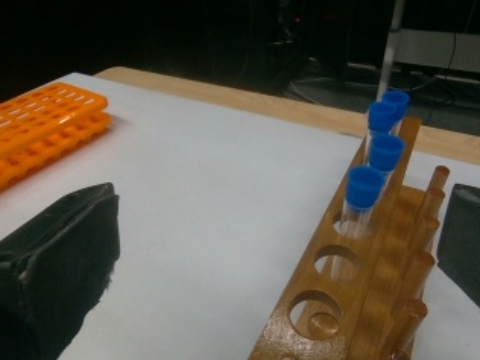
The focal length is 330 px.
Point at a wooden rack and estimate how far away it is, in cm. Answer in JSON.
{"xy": [348, 318], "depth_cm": 14.1}
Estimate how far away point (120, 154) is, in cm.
41.1
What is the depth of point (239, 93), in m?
0.572
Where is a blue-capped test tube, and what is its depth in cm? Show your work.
Pixel: (388, 145)
Edges: (370, 151), (396, 163)
Apparent size = √((396 − 370)² + (163 − 151)²) = 29 px
Actual size ≈ 1.5 cm
Distance from the camera = focal length × actual size ÷ apparent size = 330 × 1.5 ÷ 29 = 17.1 cm
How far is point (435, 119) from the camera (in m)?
1.595
